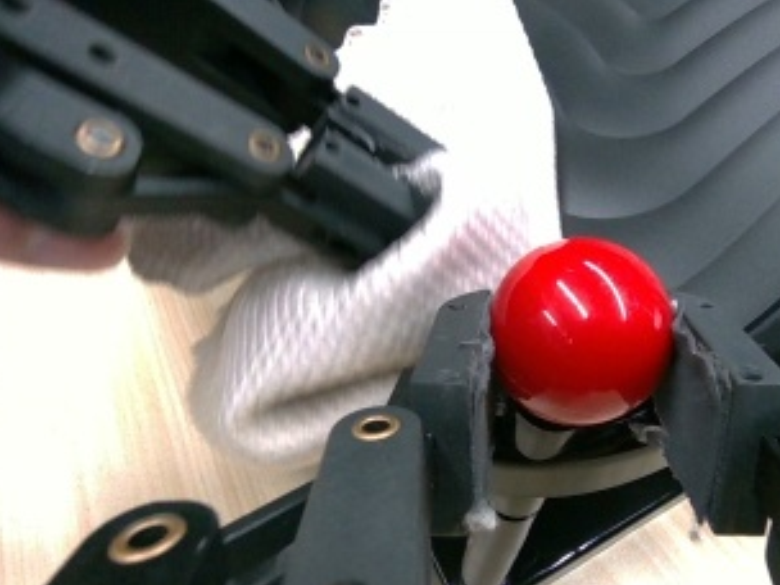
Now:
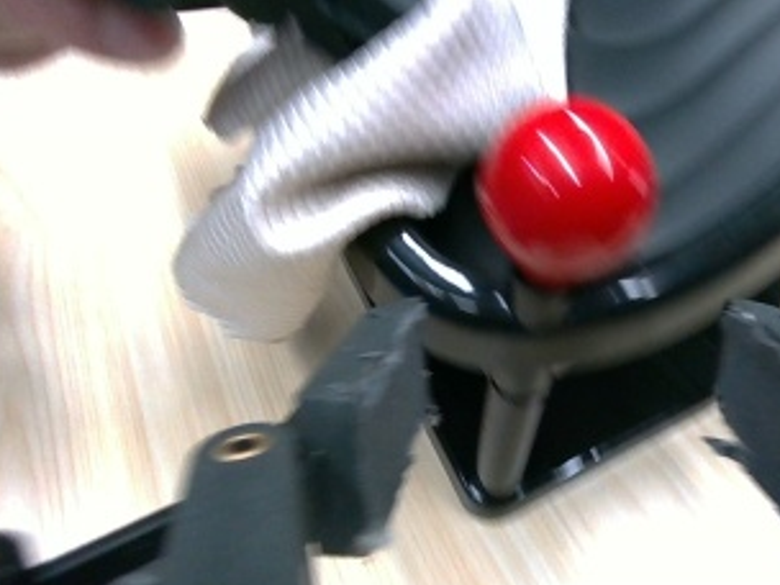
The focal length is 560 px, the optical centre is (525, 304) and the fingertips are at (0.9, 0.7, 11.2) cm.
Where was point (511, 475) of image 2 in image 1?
[498, 581]
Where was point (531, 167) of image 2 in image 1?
[540, 311]
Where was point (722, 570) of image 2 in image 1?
out of view
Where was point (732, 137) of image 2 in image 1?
[736, 244]
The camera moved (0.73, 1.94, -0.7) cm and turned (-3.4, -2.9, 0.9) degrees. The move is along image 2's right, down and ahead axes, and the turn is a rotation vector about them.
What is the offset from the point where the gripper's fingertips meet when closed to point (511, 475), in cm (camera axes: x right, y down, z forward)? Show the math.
Match in image 1: (498, 581)
Lens distortion: small
Without the rotation = (498, 581) rotated by (3.4, 2.9, -0.9) degrees = (531, 541)
Shift in y = 541 − 475 = 66 px
Pixels from centre = 541 − 304 = 237 px
Depth = (focal length × move down − pixels from centre × move ahead) ÷ shift = (560 × 1.94 − 237 × (-0.7)) ÷ 66 = (1086.4 − (-165.9)) ÷ 66 = 1252.3 ÷ 66 = 19.0 cm
Right of the camera = (x − centre x) × depth ÷ focal length = (511 − 525) × 19.0 ÷ 560 = -0.5 cm
Down from the camera = (y − centre y) × depth ÷ focal length = (475 − 304) × 19.0 ÷ 560 = 5.8 cm
From the fingertips = (right, down, depth) − fingertips = (-0.5, 5.8, 19.0) − (0.9, 0.7, 11.2) = (-1.4, 5.1, 7.8) cm
Between the fingers? no
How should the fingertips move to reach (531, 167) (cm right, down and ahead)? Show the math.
Match in image 1: (540, 311)
Lens distortion: small
Without the rotation = (540, 311) rotated by (3.4, 2.9, -0.9) degrees = (568, 277)
Shift in y = 277 − 167 = 110 px
Pixels from centre = 277 − 304 = -27 px
Depth = (focal length × move down − pixels from centre × move ahead) ÷ shift = (560 × 1.94 − (-27) × (-0.7)) ÷ 110 = (1086.4 − 18.9) ÷ 110 = 1067.5 ÷ 110 = 9.7 cm
Right of the camera = (x − centre x) × depth ÷ focal length = (531 − 525) × 9.7 ÷ 560 = 0.1 cm
Down from the camera = (y − centre y) × depth ÷ focal length = (167 − 304) × 9.7 ÷ 560 = -2.4 cm
From the fingertips = (right, down, depth) − fingertips = (0.1, -2.4, 9.7) − (0.9, 0.7, 11.2) = (-0.8, -3.1, -1.5) cm
Between the fingers? no
